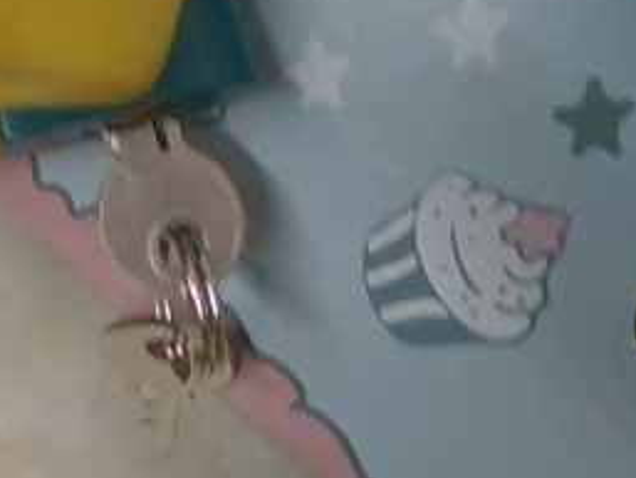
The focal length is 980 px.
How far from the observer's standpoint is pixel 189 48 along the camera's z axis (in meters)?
0.08

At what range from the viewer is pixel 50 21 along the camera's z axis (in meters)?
0.07

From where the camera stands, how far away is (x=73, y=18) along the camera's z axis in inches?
2.76

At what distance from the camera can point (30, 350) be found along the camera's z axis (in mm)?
204

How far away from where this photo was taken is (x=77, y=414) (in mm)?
201

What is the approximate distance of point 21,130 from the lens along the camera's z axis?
0.08 metres

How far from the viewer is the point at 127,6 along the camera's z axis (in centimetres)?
7.6
